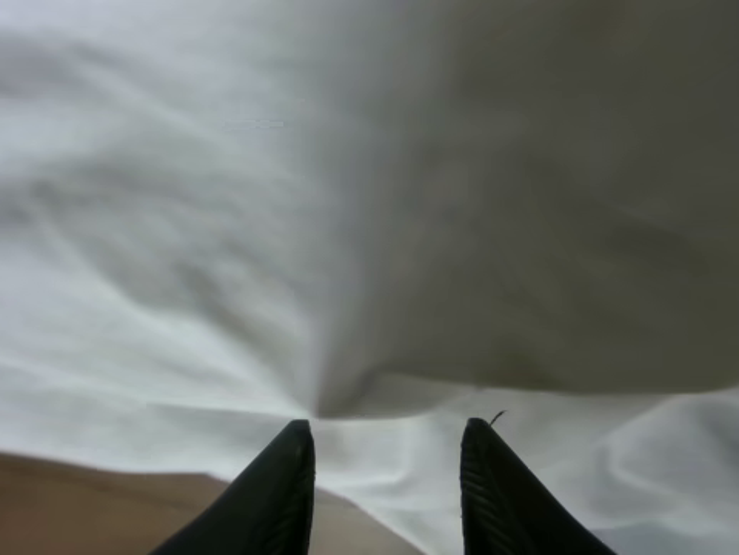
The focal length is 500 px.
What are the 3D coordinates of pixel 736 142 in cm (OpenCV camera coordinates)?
(8.0, -2.9, 10.5)

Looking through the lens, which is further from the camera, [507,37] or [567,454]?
[567,454]

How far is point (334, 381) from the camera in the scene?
0.140 m

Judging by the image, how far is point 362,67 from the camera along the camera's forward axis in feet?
0.370

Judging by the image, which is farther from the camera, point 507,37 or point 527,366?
point 527,366

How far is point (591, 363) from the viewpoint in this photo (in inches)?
4.94

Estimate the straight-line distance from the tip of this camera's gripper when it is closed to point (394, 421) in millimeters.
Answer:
46

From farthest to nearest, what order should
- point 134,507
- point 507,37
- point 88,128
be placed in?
point 134,507 → point 88,128 → point 507,37

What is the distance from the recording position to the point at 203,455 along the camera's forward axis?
6.16 inches

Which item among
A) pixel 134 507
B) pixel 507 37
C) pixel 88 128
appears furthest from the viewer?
pixel 134 507

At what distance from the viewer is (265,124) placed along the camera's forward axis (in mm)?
121

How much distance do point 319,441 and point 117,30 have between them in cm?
11.8

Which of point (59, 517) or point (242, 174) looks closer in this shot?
point (242, 174)

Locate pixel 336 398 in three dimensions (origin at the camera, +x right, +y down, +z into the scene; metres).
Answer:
(-0.009, 0.034, 0.141)

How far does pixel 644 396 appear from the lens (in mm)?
126

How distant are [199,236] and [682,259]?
0.120 metres

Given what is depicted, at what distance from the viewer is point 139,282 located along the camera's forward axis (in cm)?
13.9

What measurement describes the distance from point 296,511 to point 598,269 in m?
0.087

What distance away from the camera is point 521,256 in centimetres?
12.0

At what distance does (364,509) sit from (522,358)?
7.0cm

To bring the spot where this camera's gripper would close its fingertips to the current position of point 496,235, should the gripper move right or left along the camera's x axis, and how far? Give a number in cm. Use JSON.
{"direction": "right", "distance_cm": 2.7}

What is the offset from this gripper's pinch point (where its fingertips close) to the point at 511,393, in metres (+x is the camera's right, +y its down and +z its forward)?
(0.035, -0.003, 0.037)

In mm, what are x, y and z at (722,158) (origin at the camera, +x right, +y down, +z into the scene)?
(78, -26, 106)

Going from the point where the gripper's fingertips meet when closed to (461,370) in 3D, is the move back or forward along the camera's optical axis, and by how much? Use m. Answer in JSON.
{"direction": "forward", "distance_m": 0.037}

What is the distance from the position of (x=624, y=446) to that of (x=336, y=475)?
8.2 cm

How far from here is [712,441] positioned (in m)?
0.127

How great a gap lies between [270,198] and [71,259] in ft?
0.198
